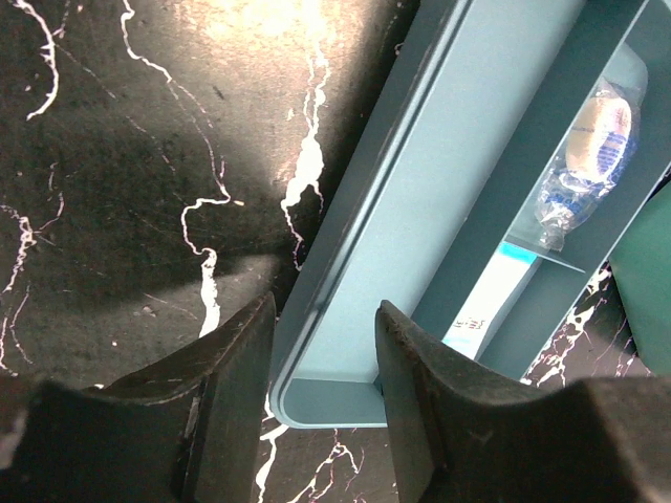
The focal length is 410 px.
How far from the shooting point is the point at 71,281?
5.50 inches

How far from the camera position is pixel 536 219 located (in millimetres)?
204

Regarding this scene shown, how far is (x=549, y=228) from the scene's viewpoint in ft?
0.691

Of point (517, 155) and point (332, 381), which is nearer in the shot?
point (517, 155)

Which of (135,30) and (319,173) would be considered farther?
(319,173)

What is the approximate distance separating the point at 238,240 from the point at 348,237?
0.044 metres

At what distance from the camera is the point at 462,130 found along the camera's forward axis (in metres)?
0.173

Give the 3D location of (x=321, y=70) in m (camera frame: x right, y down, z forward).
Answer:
(-0.002, -0.063, 0.140)

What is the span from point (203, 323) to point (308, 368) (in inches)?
2.36

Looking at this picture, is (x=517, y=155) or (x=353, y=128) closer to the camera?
(x=353, y=128)

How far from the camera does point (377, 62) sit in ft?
0.482

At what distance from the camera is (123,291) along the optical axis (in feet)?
0.488

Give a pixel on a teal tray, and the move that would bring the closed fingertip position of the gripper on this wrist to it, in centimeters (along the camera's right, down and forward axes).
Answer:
[419,189], offset (4.2, -4.7, 3.0)

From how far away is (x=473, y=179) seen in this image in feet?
0.617

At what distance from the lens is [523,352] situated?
23.7 centimetres

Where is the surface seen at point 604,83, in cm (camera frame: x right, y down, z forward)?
(12.3, -7.6, 18.1)

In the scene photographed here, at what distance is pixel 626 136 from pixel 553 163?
3.6 centimetres

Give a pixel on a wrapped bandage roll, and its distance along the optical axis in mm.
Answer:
(592, 136), 181 mm

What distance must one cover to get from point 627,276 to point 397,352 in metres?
0.242
